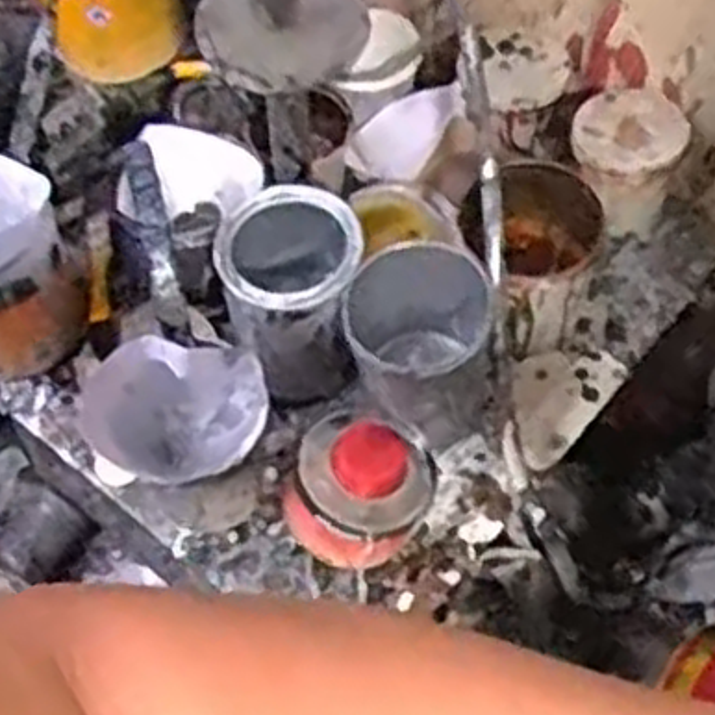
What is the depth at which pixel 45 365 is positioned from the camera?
1.033 m

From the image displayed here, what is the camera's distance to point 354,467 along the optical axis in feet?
2.958

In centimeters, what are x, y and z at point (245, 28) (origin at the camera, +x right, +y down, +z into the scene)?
(-7.4, -21.6, 82.4)

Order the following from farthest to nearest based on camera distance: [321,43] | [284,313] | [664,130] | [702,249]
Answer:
[702,249] > [664,130] > [284,313] > [321,43]

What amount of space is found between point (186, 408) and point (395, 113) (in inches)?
13.93

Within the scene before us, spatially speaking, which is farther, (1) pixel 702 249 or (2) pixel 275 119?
(1) pixel 702 249

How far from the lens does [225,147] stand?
1030 millimetres

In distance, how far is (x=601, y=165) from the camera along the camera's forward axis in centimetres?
101.9

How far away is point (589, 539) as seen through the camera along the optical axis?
48.56 inches

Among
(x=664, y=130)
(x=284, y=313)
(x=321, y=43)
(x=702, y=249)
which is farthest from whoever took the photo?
(x=702, y=249)

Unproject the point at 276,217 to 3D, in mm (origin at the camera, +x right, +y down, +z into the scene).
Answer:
(-61, -107, 965)

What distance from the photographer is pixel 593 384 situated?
103.5cm

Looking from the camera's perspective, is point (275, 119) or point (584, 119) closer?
point (275, 119)

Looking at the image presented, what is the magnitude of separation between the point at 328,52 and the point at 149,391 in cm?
26.8

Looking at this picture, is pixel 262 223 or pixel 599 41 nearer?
pixel 262 223

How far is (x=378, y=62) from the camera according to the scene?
1.096 metres

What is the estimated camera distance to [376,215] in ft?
3.597

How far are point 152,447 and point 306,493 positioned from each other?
0.121m

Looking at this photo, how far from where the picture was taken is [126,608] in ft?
1.180

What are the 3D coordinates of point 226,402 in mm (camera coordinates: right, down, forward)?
(-92, 32, 901)

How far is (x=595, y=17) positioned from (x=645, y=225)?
18.2cm

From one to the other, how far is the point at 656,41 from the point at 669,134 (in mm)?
82

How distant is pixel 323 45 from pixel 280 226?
0.603ft
